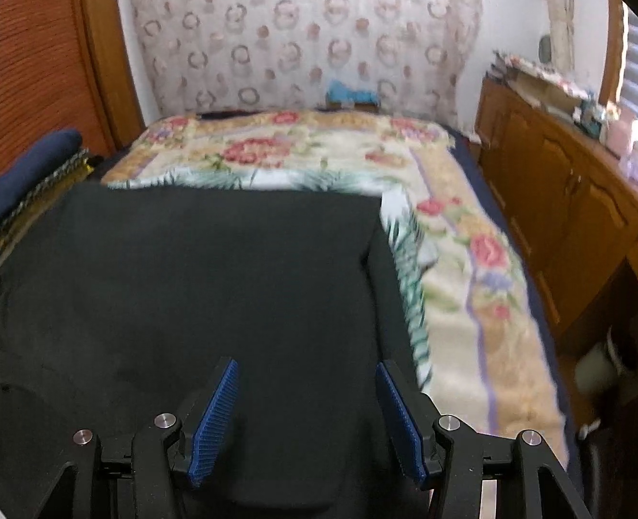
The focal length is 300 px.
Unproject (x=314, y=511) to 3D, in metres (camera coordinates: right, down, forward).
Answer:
(-0.001, 0.117, 0.102)

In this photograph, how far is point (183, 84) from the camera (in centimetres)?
170.7

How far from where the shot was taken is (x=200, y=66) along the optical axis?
1616mm

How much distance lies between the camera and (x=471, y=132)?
1755 mm

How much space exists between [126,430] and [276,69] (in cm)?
204.3

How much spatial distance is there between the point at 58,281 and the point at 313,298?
0.258m

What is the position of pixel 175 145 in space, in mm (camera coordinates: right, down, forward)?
(-611, -510, 1113)

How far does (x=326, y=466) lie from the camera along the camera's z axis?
0.117 metres

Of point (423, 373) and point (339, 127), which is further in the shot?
point (339, 127)

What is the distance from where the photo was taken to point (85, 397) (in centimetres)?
14.0

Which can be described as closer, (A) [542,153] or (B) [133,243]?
(B) [133,243]

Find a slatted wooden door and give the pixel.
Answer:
(21, 79)

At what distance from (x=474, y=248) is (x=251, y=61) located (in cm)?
180.2

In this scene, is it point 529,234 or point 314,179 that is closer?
point 314,179

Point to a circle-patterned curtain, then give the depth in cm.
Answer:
[304, 35], 147.5 cm

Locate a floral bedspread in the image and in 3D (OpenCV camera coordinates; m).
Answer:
(314, 150), at (-0.012, -0.380, 0.990)

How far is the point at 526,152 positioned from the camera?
3.734ft

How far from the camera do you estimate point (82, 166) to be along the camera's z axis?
0.384m

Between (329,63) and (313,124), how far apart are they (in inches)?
32.43

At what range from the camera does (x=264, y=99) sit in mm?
1804
